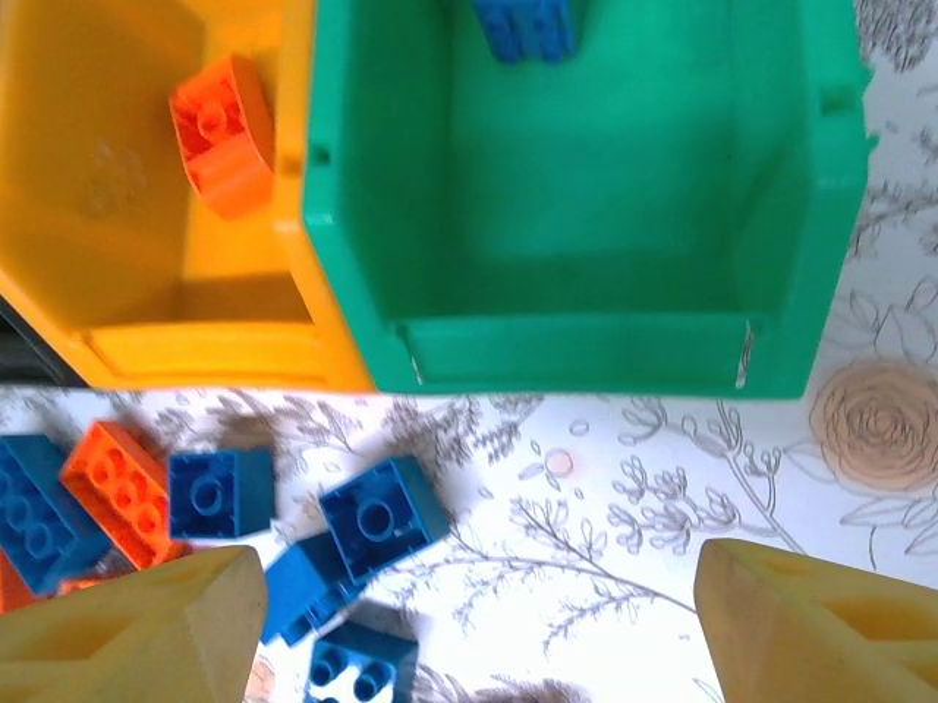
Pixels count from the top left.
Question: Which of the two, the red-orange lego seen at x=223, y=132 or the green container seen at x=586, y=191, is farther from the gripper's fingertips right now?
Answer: the red-orange lego

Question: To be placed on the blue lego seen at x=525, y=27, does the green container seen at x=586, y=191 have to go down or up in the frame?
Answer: up

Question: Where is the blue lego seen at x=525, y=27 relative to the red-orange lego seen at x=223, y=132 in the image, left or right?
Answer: right

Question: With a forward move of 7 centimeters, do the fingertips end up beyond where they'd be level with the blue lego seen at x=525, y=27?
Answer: no

